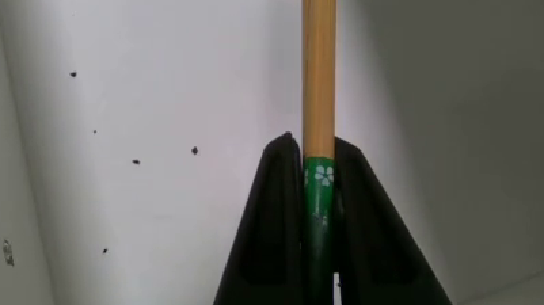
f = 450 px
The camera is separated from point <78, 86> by 25 cm.
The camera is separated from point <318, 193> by 10 cm.
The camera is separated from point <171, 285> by 24 cm.
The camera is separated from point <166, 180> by 24 cm.
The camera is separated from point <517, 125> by 29 cm.
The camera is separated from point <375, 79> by 28 cm.
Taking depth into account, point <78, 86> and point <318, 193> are 20 cm apart.
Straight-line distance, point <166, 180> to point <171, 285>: 6 cm.
